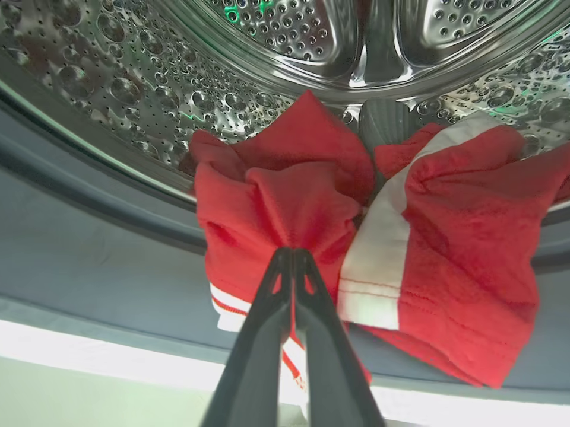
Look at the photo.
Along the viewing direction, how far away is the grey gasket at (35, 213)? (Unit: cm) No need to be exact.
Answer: 12 centimeters
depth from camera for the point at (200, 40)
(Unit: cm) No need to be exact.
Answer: 37 centimeters
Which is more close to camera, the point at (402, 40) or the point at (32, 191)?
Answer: the point at (32, 191)
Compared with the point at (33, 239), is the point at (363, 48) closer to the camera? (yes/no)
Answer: no
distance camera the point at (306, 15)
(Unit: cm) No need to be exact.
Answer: 35 centimeters
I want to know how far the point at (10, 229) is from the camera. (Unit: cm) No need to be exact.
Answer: 12 centimeters
